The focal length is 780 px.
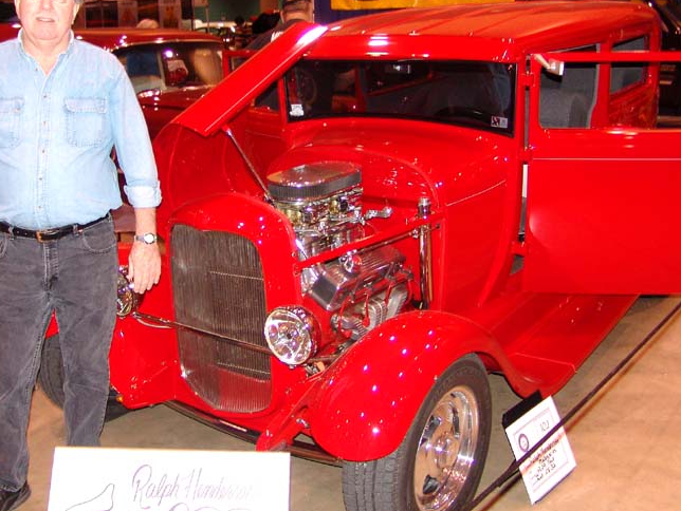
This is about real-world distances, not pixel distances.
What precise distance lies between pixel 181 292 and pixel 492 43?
1.71 m

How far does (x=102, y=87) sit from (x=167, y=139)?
2.97 feet

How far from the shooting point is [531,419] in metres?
2.99

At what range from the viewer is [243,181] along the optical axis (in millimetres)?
3812

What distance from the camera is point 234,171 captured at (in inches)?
149

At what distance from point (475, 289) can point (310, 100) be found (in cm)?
127

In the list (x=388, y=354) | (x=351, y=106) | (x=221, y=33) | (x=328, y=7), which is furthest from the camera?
(x=221, y=33)

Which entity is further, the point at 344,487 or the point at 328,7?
the point at 328,7

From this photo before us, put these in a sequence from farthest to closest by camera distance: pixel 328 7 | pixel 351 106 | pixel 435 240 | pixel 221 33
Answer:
pixel 221 33 → pixel 328 7 → pixel 351 106 → pixel 435 240

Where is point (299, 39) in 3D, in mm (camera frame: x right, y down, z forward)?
(-163, -867, 3115)

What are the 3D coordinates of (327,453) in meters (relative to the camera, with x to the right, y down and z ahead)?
(-0.05, 0.70, 2.74)

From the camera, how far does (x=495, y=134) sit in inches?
137

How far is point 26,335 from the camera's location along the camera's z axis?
270 centimetres

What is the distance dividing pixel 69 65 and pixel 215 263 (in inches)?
34.1

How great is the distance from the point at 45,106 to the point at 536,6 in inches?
112

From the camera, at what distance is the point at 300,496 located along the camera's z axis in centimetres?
314

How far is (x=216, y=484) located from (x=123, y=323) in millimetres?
1154

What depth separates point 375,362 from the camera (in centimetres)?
254

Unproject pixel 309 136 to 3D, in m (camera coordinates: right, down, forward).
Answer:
(-0.15, -0.59, 3.86)

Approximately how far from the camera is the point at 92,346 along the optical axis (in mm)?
2788

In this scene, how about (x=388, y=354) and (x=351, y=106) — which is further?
(x=351, y=106)

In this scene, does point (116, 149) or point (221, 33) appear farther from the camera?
point (221, 33)

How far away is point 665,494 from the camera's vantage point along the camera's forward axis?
3.07 metres
